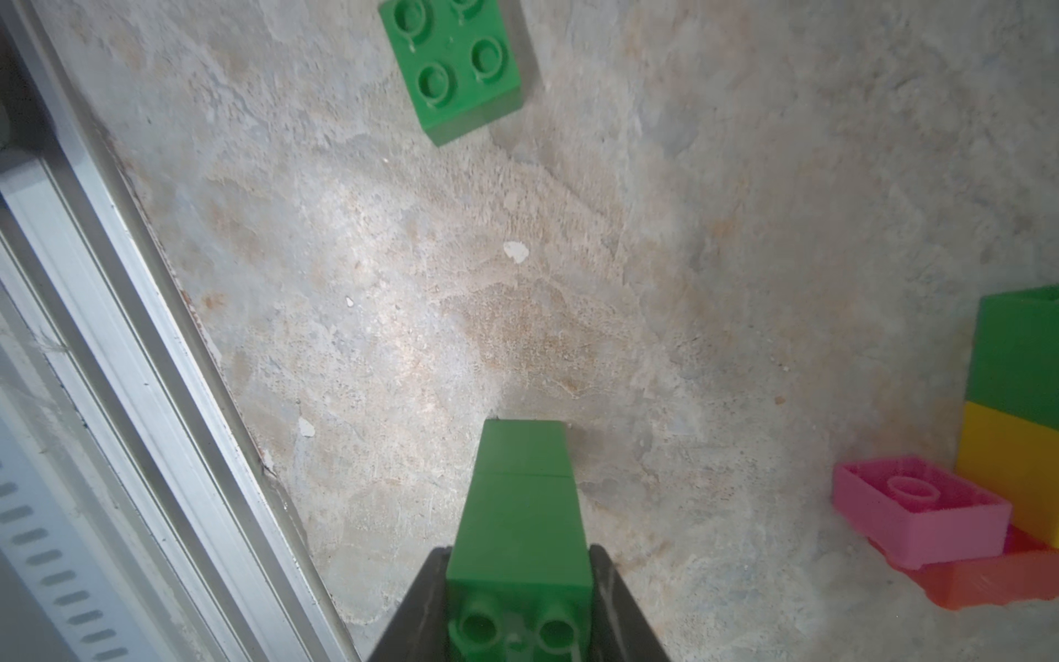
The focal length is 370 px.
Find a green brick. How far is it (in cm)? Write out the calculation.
Position in the image: (450, 44)
Endpoints: (403, 77), (507, 39)
Size in pixels = √((507 - 403)² + (77 - 39)²) = 111 px
Actual size ≈ 3.2 cm
Depth = focal length · actual size / size in pixels = 370 · 3.2 / 111 = 10.7 cm
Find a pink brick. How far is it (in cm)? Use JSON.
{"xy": [932, 518], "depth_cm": 12.3}
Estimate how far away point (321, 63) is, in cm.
12.6
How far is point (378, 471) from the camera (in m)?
0.161
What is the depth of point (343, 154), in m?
0.133
